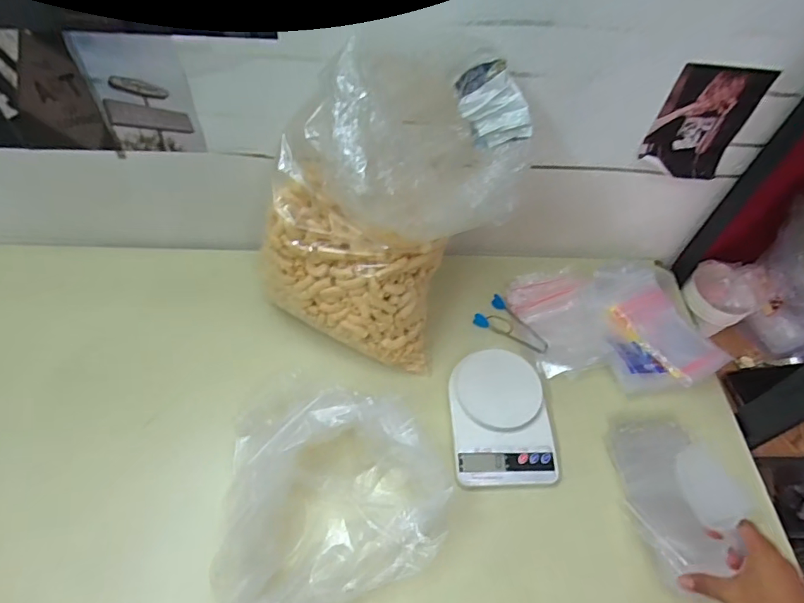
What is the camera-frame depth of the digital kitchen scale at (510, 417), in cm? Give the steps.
Opposite edges: (501, 348), (501, 486)
Actual span across the line of sight ≈ 18.0 cm
Apparent span = 486 - 348 = 138 px
Focal length ≈ 500 px
Depth = focal length · actual span / apparent span = 500 · 18.0 / 138 = 65.2 cm
